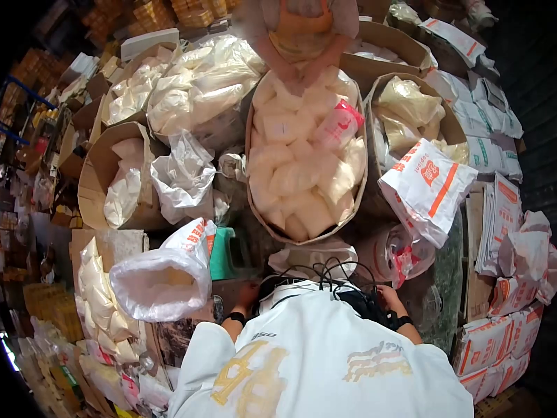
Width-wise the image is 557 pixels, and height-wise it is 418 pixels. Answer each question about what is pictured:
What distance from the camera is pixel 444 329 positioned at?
3.927ft

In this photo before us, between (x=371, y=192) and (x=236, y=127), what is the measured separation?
2.562 ft

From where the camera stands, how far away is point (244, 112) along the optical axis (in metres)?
1.070

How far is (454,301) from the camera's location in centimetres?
123.8

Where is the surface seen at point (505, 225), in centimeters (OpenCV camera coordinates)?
(192.4, 12.1, 104.8)

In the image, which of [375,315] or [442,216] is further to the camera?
[442,216]

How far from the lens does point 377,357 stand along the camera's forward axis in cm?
23.5

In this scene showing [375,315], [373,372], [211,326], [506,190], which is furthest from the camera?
[506,190]

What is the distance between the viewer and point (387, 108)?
981mm

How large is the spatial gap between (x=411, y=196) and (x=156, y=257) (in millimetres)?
983

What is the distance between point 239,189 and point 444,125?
4.224ft

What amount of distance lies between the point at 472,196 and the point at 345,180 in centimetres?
141.2

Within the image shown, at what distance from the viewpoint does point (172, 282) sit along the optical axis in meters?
0.911

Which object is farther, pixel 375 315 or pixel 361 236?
pixel 361 236

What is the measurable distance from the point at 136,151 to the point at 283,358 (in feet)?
4.911

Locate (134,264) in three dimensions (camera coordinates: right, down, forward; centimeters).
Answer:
(-49.5, 18.0, 59.1)

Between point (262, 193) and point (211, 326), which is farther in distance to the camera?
point (262, 193)

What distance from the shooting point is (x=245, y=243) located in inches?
56.82

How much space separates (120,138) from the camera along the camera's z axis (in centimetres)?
116.0

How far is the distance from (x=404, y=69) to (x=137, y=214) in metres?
1.708

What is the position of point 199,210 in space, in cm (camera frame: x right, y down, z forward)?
(-43.7, 0.7, 112.8)

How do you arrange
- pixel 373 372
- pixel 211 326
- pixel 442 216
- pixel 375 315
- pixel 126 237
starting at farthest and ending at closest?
pixel 126 237, pixel 442 216, pixel 375 315, pixel 211 326, pixel 373 372

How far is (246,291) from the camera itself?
27.24 inches
